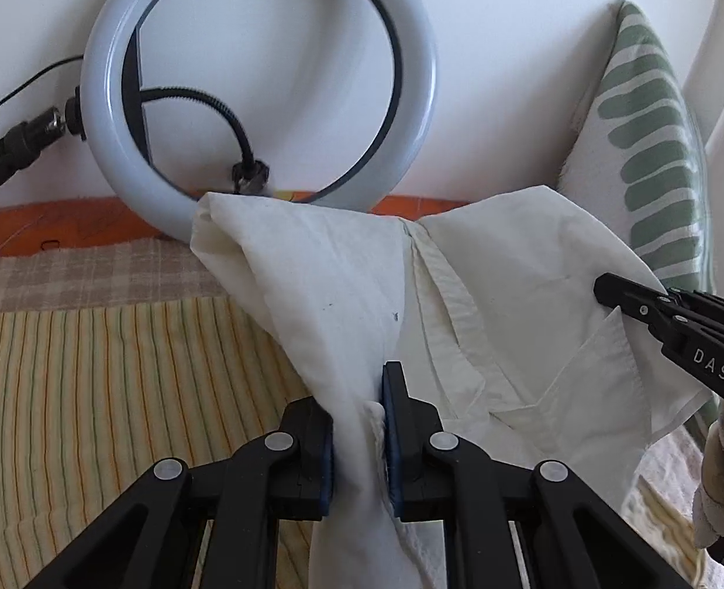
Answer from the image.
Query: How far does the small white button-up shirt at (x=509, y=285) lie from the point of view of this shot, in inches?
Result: Approximately 7.7 in.
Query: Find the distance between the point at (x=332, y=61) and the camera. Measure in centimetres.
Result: Approximately 23.9 cm.
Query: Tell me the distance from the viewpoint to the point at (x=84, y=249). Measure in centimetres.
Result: Approximately 18.4 cm.
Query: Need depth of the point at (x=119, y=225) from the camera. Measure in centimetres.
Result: Approximately 21.4 cm.
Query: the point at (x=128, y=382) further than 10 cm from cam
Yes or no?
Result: Yes.
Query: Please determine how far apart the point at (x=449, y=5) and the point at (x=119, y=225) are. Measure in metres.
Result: Approximately 0.331 m.
